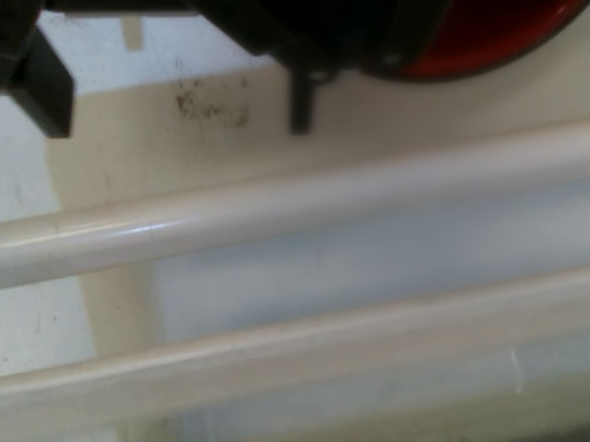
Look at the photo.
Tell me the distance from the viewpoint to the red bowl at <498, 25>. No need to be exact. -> 24 cm
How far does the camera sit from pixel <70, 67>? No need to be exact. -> 27 cm
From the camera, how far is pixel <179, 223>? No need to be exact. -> 18 cm
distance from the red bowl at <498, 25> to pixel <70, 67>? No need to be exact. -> 18 cm
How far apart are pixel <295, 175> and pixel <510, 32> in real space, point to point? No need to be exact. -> 11 cm
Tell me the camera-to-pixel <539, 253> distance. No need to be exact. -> 34 cm
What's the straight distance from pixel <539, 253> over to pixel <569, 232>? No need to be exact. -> 2 cm
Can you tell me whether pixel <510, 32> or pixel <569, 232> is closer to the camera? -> pixel <510, 32>
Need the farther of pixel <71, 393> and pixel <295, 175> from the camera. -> pixel <295, 175>
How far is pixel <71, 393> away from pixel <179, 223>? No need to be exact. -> 6 cm
